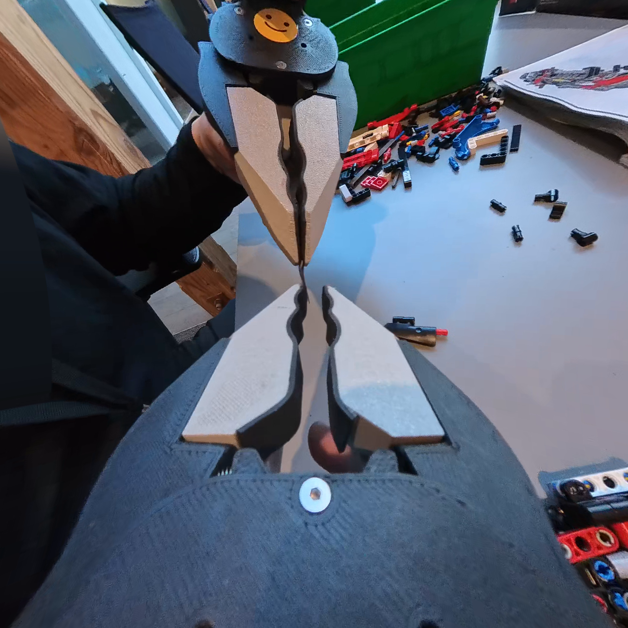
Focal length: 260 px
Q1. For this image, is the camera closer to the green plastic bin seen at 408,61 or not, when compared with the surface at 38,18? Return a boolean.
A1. True

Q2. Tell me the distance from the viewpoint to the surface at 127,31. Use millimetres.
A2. 723

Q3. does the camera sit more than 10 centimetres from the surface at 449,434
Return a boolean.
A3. False

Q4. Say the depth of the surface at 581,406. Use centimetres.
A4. 14.8

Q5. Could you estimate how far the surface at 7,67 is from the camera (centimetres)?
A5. 56.0

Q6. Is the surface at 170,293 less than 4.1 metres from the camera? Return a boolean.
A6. True

